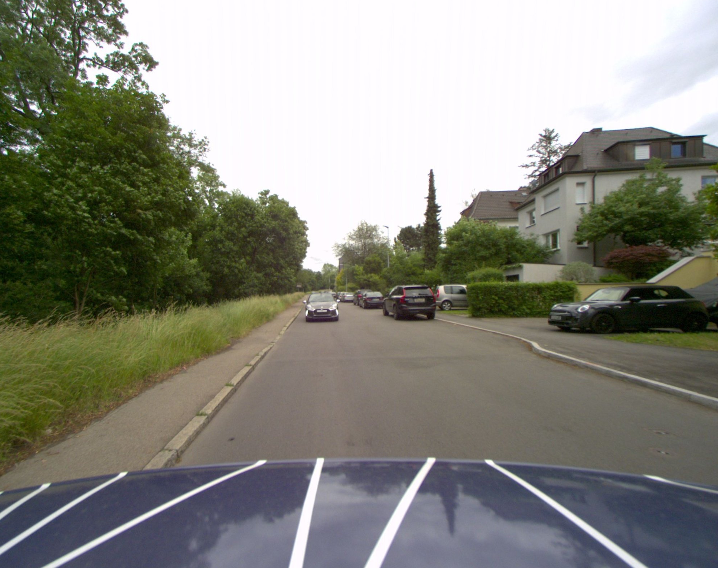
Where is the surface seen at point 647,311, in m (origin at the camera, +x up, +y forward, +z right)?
(-0.80, 10.39, 8.07)

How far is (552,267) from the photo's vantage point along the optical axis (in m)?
20.8

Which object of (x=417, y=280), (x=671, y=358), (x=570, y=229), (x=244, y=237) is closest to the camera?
(x=671, y=358)

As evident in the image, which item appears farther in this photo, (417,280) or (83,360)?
(417,280)

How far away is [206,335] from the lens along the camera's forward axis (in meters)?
7.81

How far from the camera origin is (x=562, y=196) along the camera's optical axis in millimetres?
24354

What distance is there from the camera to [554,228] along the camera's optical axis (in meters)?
25.4

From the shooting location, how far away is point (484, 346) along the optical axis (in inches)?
374

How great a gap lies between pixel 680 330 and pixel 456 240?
1578 cm

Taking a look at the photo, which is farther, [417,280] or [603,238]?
[417,280]

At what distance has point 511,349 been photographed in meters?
9.01

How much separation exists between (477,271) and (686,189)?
49.8ft

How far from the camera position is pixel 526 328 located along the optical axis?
43.0ft

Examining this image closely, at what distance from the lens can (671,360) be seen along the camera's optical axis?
7.14 m

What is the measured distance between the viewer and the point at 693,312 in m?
10.5

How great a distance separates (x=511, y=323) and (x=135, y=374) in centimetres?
1422

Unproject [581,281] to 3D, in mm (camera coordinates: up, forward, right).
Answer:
(111, 18997, 11570)

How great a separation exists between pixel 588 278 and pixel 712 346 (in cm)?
1207

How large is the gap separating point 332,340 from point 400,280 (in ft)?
77.8

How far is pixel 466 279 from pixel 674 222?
10.6 metres

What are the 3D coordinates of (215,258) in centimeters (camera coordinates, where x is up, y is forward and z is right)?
(258, 3259, -1504)

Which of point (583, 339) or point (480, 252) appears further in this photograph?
point (480, 252)

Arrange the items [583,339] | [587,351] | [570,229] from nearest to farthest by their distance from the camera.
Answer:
[587,351], [583,339], [570,229]
